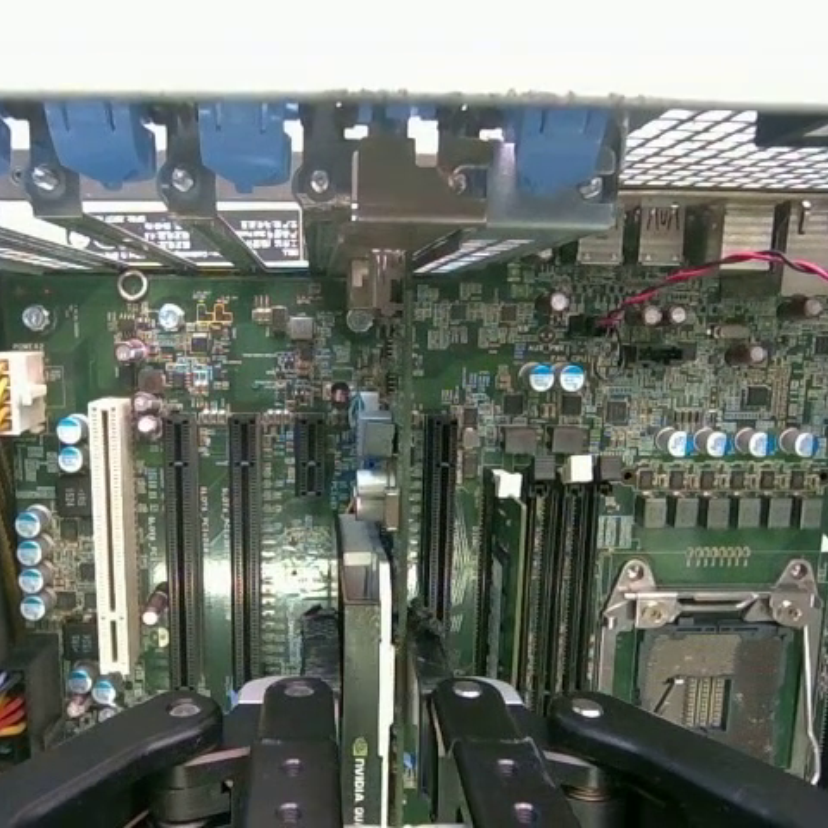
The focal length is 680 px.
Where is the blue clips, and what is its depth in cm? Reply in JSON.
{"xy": [247, 138], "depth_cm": 8.9}
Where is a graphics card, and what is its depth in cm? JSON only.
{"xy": [366, 639], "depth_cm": 13.9}
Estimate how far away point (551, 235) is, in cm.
11.0
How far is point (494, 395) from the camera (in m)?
0.216
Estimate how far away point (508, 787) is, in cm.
7.9
